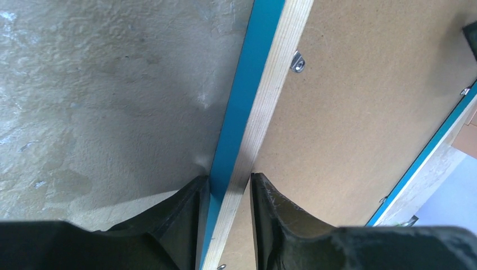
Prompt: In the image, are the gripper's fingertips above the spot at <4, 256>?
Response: Yes.

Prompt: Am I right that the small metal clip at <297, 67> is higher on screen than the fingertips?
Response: Yes.

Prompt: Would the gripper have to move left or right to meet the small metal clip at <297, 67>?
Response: Right, that's it.

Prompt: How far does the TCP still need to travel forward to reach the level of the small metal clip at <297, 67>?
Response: About 1.5 in.

